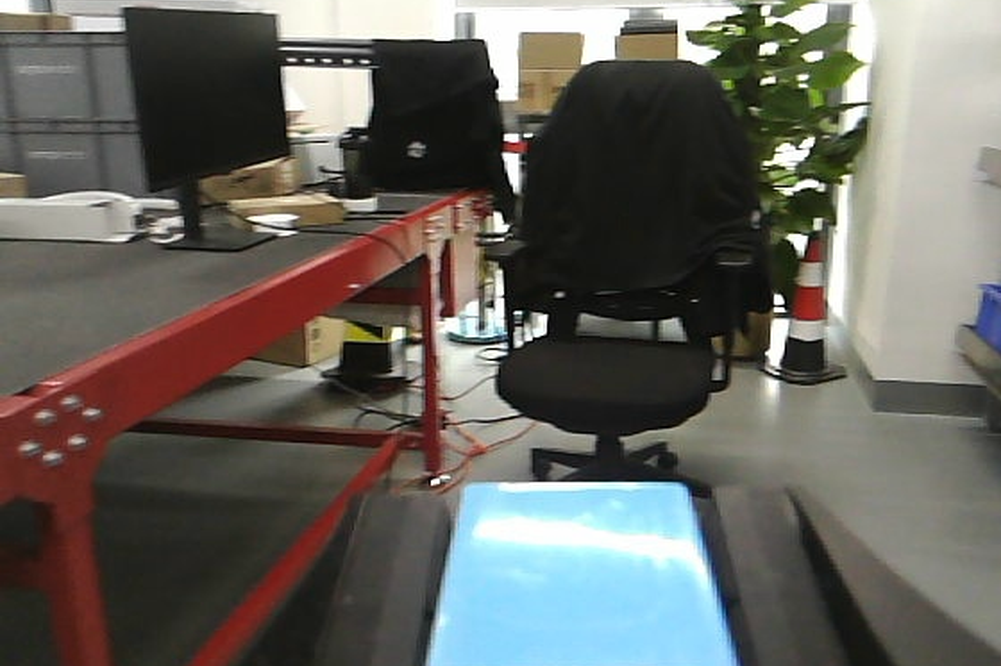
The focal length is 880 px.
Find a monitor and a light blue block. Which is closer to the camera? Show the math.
Monitor: at (204, 66), depth: about 172.5 cm
Light blue block: at (581, 649), depth: about 8.1 cm
Depths: 8.1 < 172.5
Closer: light blue block
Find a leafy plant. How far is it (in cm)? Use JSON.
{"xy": [783, 72], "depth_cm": 319.5}
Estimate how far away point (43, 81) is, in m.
2.254
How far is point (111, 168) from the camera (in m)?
2.315
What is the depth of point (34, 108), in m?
2.272
